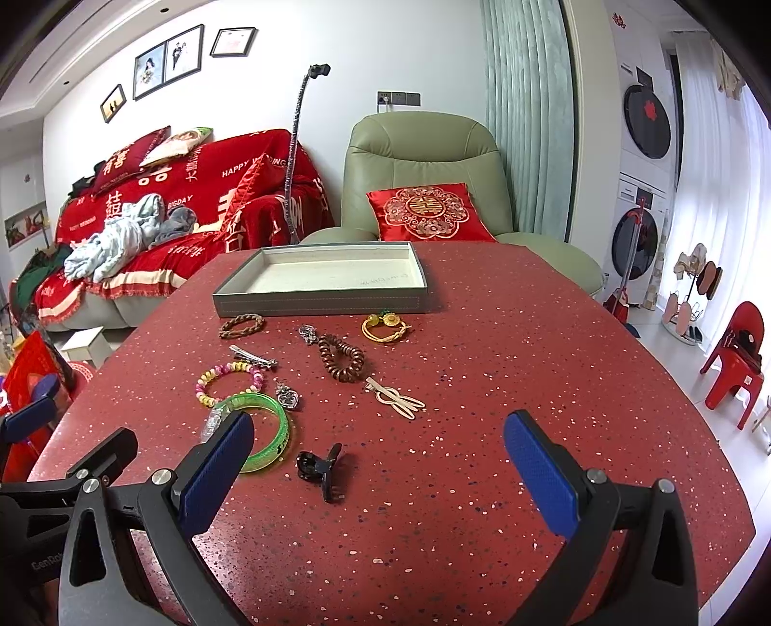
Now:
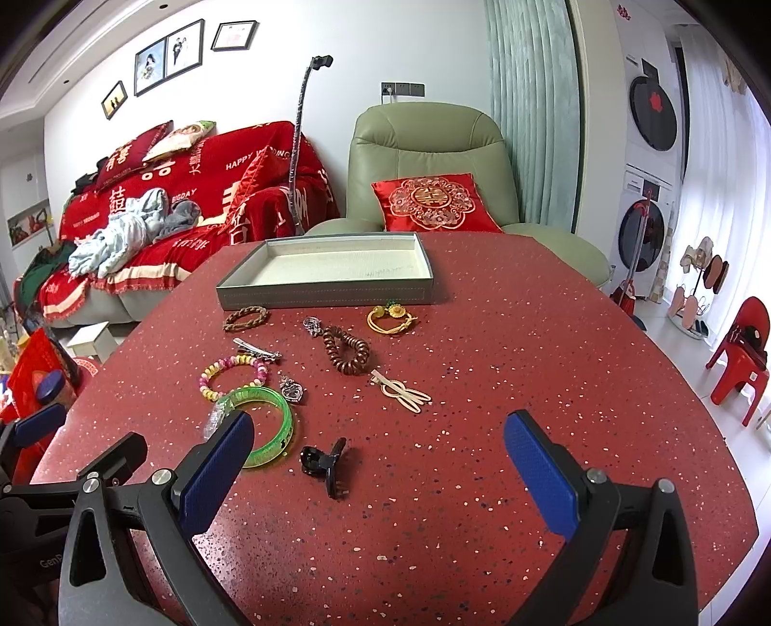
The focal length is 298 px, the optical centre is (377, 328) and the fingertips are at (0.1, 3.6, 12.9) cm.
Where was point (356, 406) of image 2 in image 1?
[351, 413]
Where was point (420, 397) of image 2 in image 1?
[414, 404]
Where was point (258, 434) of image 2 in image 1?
[254, 439]
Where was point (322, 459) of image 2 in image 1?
[318, 464]
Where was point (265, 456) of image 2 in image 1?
[262, 461]
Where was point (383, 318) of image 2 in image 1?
[377, 326]
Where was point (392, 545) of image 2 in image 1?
[389, 548]
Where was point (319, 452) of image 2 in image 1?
[315, 457]
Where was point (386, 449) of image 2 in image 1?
[381, 454]
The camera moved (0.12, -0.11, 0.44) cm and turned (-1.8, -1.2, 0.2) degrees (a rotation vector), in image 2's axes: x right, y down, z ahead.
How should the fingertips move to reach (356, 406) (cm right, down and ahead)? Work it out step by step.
In image 1: (351, 413)
Lens distortion: small
Corrected for the turn = (351, 413) rotated by (1.8, 1.2, -0.2) degrees = (358, 403)
Shift in y = 403 − 406 = -3 px, too small to triangulate
Estimated depth ≈ 24.0 cm
Right of the camera = (x − centre x) × depth / focal length = (356 − 377) × 24.0 / 298 = -1.7 cm
Down from the camera = (y − centre y) × depth / focal length = (406 − 328) × 24.0 / 298 = 6.3 cm
From the fingertips = (right, down, depth) − fingertips = (-1.7, 6.3, 24.0) − (0.1, 3.6, 12.9) = (-1.8, 2.7, 11.1) cm
Would the fingertips close on that exact spot? no
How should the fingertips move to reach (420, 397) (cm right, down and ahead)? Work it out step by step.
In image 1: (414, 404)
Lens distortion: small
Corrected for the turn = (414, 404) rotated by (1.8, 1.2, -0.2) degrees = (420, 394)
Shift in y = 394 − 397 = -3 px, too small to triangulate
Estimated depth ≈ 24.5 cm
Right of the camera ≈ 3.7 cm
Down from the camera ≈ 5.8 cm
From the fingertips = (right, down, depth) − fingertips = (3.7, 5.8, 24.5) − (0.1, 3.6, 12.9) = (3.6, 2.2, 11.6) cm
Would the fingertips close on that exact spot? no
